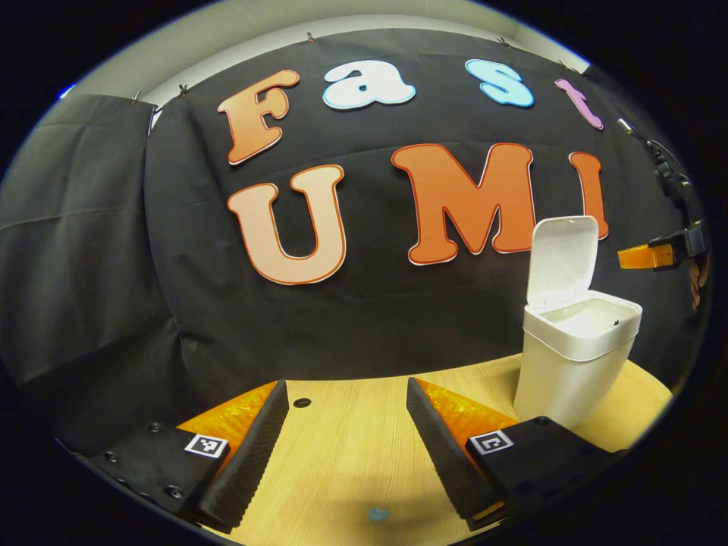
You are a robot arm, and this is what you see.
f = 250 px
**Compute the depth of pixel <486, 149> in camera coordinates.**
44.5 centimetres

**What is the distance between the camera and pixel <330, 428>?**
42.8 centimetres

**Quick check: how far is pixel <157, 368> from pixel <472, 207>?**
91.4 centimetres

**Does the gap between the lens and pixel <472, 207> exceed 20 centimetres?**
Yes

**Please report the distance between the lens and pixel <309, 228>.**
52.6 centimetres

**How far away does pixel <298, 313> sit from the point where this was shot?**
56.8 centimetres

